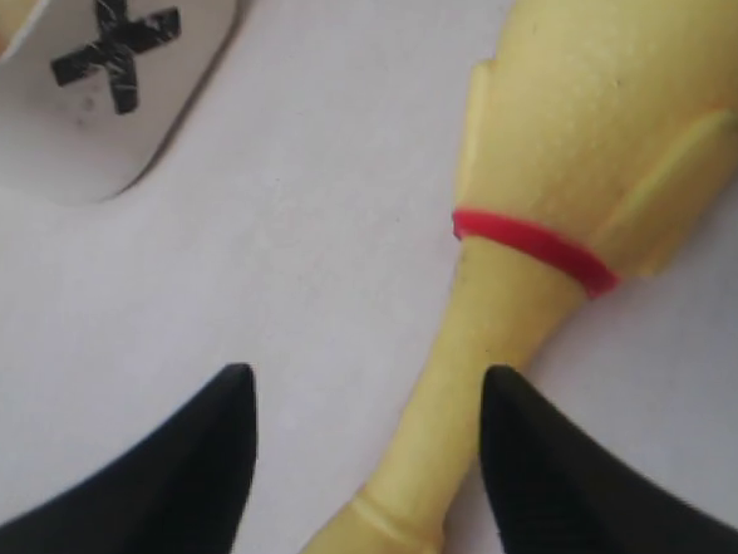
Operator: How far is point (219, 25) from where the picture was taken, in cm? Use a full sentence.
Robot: Along the camera's viewing axis, point (219, 25) is 29.9cm out.
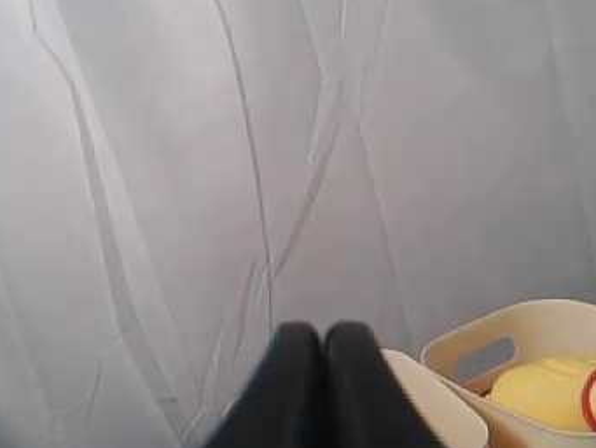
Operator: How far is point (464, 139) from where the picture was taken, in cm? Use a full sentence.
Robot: Along the camera's viewing axis, point (464, 139) is 98.6cm out.
